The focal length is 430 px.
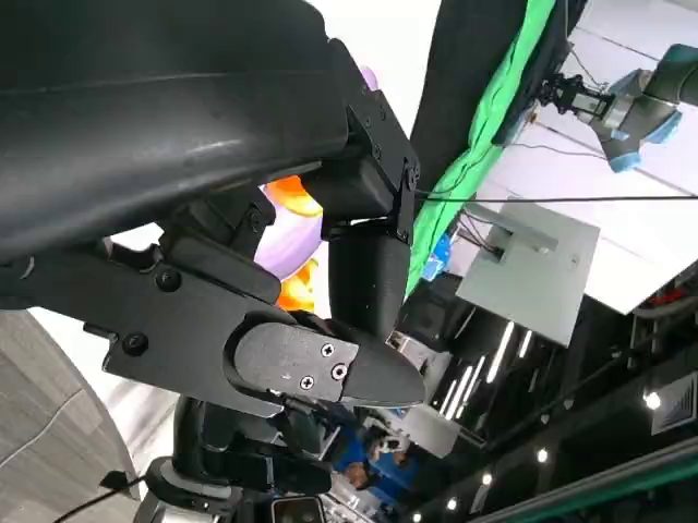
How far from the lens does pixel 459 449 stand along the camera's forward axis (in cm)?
502.9

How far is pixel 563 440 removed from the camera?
11.765 ft

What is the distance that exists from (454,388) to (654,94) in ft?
15.93

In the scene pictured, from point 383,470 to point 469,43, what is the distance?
5437 millimetres

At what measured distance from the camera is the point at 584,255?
4.521 ft

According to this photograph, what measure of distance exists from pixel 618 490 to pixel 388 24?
3454mm

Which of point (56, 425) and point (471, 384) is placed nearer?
point (56, 425)

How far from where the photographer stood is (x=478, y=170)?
991 millimetres

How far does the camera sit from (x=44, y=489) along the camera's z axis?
145.6 centimetres

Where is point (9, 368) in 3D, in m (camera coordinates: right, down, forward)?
(-0.902, 0.277, 1.108)

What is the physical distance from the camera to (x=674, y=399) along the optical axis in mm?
2839

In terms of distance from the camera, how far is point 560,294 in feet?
4.21

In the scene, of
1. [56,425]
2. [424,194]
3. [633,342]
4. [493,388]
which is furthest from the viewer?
[493,388]

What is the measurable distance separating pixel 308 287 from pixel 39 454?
4.657 ft

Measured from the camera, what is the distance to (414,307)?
7.229ft

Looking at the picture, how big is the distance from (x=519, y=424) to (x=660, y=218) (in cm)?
308.4

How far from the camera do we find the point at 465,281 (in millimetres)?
1300

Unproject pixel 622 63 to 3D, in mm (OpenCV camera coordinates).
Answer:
(1038, -779, 1647)

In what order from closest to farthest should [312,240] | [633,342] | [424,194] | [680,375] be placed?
[312,240] → [424,194] → [680,375] → [633,342]

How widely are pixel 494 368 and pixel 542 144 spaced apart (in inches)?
148.13

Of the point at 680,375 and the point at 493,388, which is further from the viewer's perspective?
the point at 493,388

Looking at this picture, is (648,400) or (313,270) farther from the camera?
(648,400)

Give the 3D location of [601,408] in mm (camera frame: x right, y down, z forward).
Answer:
(1953, 1153, 3367)
